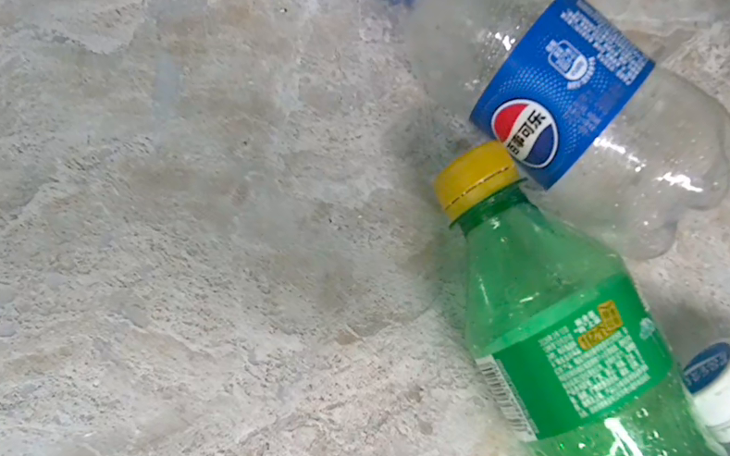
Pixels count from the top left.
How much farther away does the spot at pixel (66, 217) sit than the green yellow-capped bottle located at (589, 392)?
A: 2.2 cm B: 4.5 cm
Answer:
B
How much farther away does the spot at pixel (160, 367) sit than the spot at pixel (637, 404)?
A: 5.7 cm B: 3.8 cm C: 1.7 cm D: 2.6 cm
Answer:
B
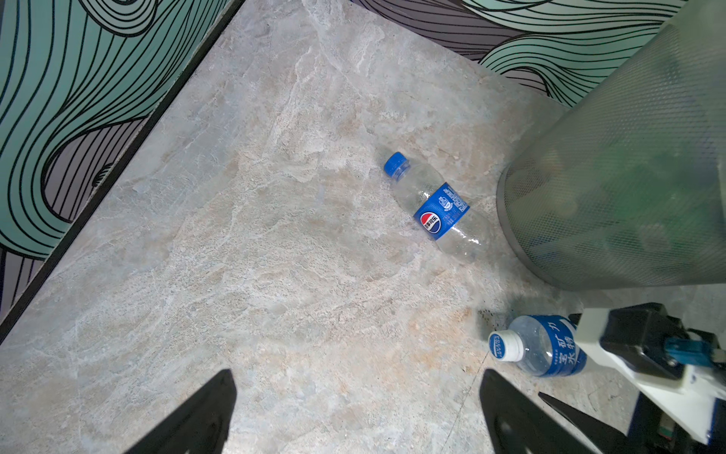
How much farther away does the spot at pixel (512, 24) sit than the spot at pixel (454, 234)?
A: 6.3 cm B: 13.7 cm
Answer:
B
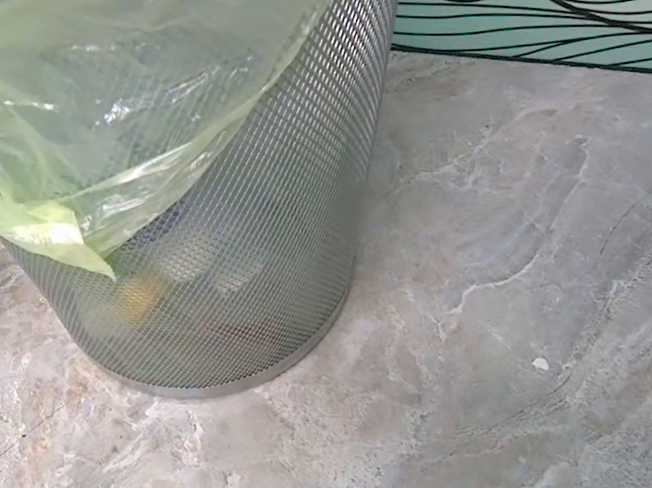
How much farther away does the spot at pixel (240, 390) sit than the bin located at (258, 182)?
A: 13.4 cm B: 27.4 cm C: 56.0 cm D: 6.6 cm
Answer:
A
